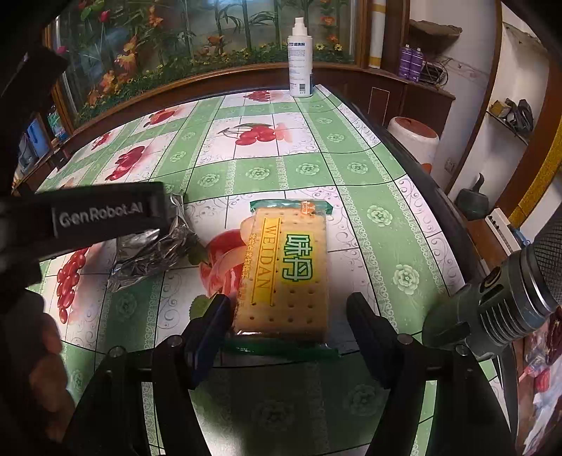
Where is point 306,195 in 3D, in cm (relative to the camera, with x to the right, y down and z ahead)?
(1.6, -3.8, 17.8)

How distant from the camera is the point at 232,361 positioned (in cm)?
10.3

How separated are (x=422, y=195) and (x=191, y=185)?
216 mm

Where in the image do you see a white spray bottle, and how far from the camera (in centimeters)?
(300, 59), 28.5 centimeters

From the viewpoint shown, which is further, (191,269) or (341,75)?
(341,75)

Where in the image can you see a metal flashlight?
(498, 298)

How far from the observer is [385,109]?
3.082 feet

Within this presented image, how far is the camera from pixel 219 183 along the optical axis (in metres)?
0.190

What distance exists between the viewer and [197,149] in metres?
0.236

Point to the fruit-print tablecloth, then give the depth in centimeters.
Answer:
[309, 168], 20.1 centimeters

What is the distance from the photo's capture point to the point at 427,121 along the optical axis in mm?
922

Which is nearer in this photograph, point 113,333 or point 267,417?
point 267,417

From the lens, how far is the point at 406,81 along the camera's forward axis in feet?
2.477

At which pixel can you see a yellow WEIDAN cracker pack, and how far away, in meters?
(284, 270), 0.124 meters

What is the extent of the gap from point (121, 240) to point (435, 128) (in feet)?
4.915

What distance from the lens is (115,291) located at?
12.5 centimetres

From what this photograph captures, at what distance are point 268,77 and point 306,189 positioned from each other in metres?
1.019

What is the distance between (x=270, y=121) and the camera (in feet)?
0.902

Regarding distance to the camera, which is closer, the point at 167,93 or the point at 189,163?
the point at 189,163

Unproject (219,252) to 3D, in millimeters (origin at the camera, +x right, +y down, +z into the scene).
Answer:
(-47, 7, 146)

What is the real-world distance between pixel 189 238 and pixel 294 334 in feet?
0.313

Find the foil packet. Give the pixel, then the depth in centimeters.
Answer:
(154, 253), 12.3 centimeters
